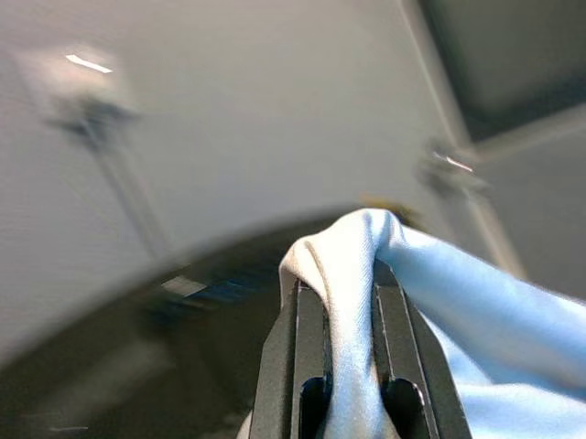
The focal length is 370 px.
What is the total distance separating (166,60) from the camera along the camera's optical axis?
490 millimetres

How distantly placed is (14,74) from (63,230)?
7.16 inches

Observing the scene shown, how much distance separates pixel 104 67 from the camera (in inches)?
17.86

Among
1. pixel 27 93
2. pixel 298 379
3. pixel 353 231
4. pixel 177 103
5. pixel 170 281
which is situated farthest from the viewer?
pixel 177 103

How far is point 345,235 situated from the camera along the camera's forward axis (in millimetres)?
96

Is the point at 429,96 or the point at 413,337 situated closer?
the point at 413,337

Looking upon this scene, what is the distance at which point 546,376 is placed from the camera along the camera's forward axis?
10.8cm

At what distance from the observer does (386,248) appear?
101 mm

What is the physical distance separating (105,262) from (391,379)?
1.374 ft

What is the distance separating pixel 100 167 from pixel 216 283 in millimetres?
241

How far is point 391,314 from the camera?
2.97 inches

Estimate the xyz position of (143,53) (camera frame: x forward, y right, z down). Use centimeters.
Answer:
(47.9, -19.7, -21.3)

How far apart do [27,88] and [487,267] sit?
1.625 ft

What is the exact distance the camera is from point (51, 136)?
416 millimetres

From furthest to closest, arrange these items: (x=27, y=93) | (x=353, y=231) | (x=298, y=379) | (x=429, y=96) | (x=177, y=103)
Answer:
(x=429, y=96) > (x=177, y=103) > (x=27, y=93) > (x=353, y=231) > (x=298, y=379)

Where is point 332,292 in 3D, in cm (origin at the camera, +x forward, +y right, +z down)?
(8.0, 0.8, 1.6)

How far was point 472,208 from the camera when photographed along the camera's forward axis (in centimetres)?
66.8

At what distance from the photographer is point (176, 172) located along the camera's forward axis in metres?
0.469

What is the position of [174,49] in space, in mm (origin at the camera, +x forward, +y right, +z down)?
(499, -164, -227)

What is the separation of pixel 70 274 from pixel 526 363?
42.5 centimetres

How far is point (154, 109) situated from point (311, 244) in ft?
1.455

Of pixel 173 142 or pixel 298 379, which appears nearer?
pixel 298 379

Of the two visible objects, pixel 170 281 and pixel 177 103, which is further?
pixel 177 103
